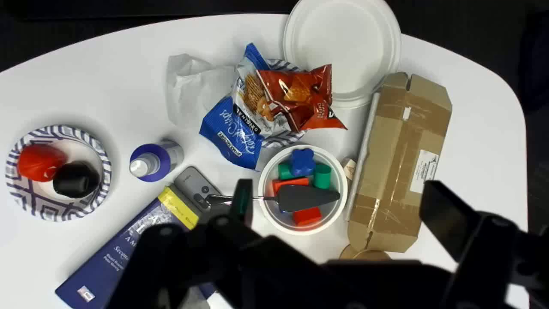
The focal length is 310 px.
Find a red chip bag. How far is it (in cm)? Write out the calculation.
Location: (298, 89)
Edge pixels: (299, 72), (304, 129)
Size in pixels = √((304 - 299)² + (129 - 72)²) = 57 px
Actual size ≈ 8.9 cm
Depth = focal length × actual size / size in pixels = 310 × 8.9 / 57 = 48.4 cm
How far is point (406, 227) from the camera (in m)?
0.560
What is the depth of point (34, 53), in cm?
123.4
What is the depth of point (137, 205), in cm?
54.4
